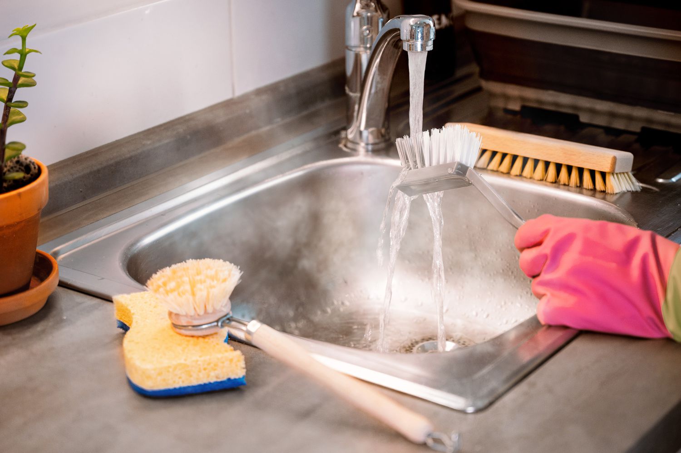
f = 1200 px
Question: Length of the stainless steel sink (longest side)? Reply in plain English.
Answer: That's around 0.537 m.

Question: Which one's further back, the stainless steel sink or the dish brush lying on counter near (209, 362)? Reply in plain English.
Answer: It's the stainless steel sink.

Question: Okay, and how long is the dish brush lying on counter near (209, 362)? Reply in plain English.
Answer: Somewhere around 0.267 m.

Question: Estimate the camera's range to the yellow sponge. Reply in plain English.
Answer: It's roughly 0.868 m from the lens.

